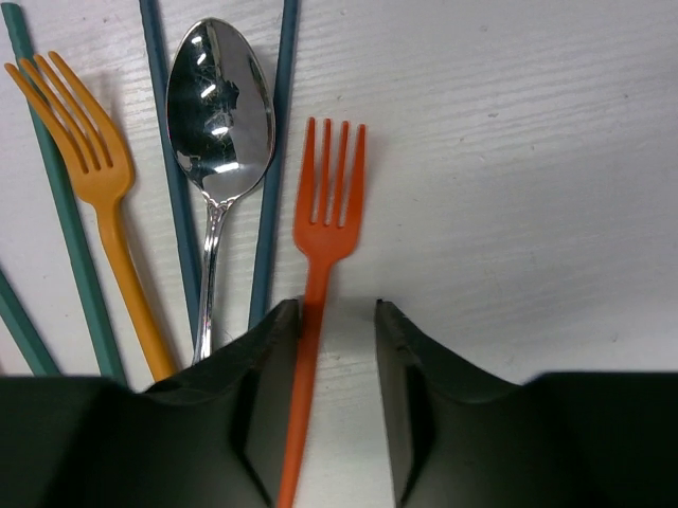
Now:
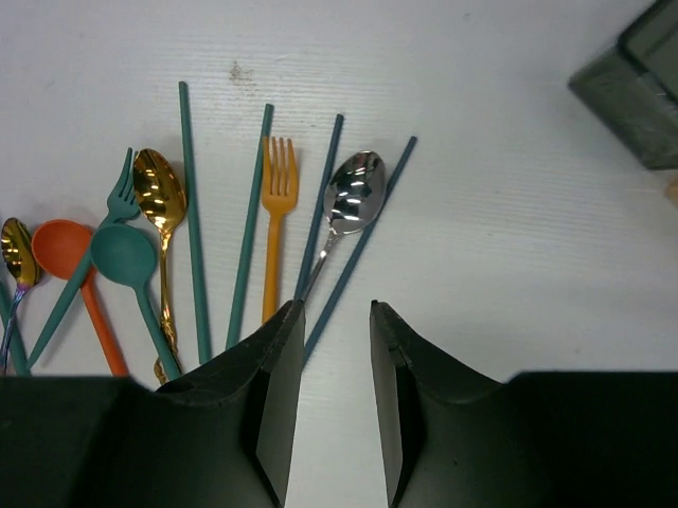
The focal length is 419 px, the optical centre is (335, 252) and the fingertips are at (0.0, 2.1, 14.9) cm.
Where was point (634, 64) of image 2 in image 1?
out of view
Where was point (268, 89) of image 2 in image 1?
out of view
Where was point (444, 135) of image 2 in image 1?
out of view
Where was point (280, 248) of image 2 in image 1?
[136, 261]
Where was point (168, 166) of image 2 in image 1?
out of view
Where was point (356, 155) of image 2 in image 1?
[188, 37]
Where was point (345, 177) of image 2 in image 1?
[184, 84]
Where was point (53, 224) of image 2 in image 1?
out of view
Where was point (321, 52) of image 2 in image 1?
out of view
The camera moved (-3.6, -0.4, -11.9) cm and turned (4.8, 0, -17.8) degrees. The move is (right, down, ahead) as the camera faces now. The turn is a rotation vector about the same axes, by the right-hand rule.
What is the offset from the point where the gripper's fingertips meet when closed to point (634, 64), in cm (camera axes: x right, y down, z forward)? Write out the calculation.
In image 1: out of view, so can't triangulate
Estimated depth: about 17.8 cm
Right of the camera: about 12.9 cm
Down from the camera: about -8.1 cm
From the fingertips = (right, down, depth) - fingertips = (12.9, -8.1, 17.8) - (0.0, 2.1, 14.9) = (12.9, -10.2, 2.9) cm
Would the fingertips close on that exact spot? no
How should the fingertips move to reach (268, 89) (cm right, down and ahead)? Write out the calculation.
In image 1: out of view, so can't triangulate
Estimated depth: about 26.0 cm
Right of the camera = (x - centre x) * depth / focal length = (268 - 335) * 26.0 / 419 = -4.2 cm
Down from the camera = (y - centre y) * depth / focal length = (89 - 252) * 26.0 / 419 = -10.1 cm
From the fingertips = (right, down, depth) - fingertips = (-4.2, -10.1, 26.0) - (0.0, 2.1, 14.9) = (-4.2, -12.2, 11.1) cm
Would the fingertips close on that exact spot? no
